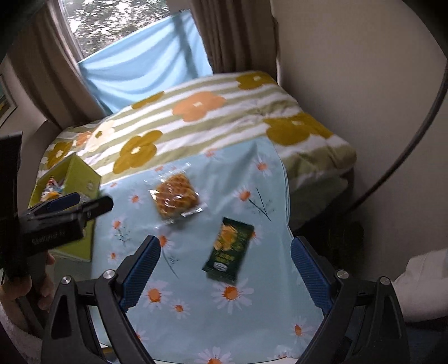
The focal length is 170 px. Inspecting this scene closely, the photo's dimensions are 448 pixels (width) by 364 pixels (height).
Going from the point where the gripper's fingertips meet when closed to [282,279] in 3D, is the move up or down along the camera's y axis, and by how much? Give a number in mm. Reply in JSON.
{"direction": "down", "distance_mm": 103}

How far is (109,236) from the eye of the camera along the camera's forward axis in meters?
0.331

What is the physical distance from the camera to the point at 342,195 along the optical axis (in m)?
0.651

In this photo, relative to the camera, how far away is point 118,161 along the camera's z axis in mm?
780

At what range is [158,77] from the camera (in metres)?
1.198

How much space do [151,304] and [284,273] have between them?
239 millimetres

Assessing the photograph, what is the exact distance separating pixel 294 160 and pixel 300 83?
790mm

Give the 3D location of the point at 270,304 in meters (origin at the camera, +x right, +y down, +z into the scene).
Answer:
(0.072, 0.175, 0.216)

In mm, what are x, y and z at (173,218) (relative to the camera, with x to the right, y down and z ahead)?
(-99, 53, 322)

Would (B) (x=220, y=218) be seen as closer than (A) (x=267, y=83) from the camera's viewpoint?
Yes

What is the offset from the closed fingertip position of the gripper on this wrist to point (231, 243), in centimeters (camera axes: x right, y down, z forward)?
(1.1, 5.0, 14.6)

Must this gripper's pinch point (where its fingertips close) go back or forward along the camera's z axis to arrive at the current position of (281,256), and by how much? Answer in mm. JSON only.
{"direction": "forward", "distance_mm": 125}

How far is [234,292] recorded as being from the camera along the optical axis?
23.8 centimetres

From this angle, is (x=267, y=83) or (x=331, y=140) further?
(x=267, y=83)

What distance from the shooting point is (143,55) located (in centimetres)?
99.4

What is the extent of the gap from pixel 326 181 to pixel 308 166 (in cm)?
11.6

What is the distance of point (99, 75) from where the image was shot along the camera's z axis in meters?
0.969

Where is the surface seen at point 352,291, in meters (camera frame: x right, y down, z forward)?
(0.059, 0.047, 0.053)

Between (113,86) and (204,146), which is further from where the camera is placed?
(113,86)

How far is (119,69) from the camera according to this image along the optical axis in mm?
1008

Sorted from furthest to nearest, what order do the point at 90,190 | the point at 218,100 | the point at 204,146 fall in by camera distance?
1. the point at 218,100
2. the point at 204,146
3. the point at 90,190

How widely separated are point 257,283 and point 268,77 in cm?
117.1

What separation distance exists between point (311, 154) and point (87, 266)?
728mm

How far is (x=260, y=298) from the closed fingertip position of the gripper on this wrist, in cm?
17.1

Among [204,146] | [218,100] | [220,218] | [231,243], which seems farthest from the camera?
[218,100]

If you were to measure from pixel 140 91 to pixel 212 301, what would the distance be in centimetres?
166.5

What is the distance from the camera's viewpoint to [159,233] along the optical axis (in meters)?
0.315
